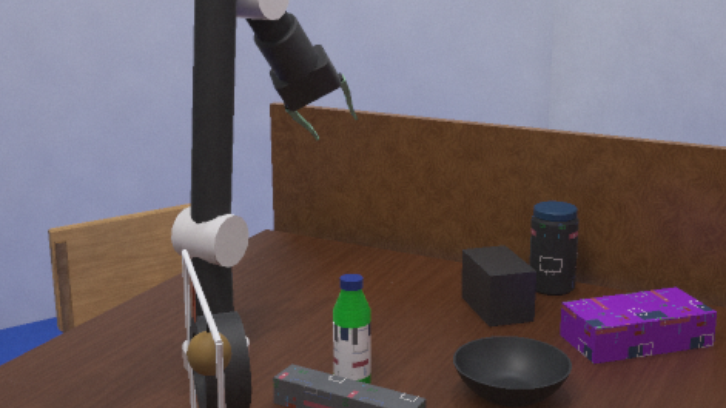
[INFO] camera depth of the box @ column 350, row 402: 1.19 m
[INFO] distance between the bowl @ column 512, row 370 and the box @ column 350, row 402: 0.25 m
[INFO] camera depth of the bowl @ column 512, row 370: 1.32 m
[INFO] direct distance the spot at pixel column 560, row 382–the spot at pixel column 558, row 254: 0.39 m
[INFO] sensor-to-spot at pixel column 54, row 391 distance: 1.29 m
